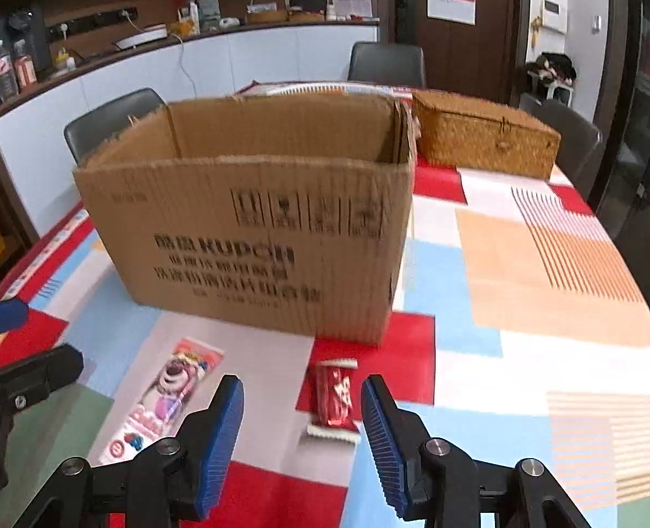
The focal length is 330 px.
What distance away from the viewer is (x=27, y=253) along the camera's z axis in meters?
0.360

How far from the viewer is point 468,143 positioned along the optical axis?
47.5 centimetres

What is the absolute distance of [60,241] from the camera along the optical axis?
374 millimetres

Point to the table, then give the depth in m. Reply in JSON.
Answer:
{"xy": [541, 266], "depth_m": 0.323}

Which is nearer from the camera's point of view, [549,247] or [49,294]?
[49,294]

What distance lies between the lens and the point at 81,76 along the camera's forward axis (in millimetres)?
796

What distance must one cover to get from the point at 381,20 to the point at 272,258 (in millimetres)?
2153

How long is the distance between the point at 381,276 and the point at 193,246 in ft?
0.403

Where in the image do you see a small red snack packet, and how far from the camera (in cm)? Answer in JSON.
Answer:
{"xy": [336, 398], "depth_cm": 20.0}

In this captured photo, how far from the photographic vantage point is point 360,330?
9.42 inches

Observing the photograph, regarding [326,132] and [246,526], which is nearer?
[246,526]

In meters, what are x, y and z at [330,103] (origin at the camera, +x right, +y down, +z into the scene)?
(0.006, -0.140, 0.267)

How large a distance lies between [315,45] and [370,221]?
195.7cm

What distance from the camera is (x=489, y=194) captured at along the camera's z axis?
0.438 m

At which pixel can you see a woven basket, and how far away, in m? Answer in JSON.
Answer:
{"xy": [481, 139], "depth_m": 0.468}

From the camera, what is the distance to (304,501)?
16.4 centimetres

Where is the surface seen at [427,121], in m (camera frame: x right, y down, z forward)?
(0.167, -0.232, 0.489)

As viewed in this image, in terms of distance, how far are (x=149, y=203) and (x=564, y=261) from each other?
0.428m

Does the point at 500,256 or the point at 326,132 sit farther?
the point at 500,256

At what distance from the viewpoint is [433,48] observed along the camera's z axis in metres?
1.894
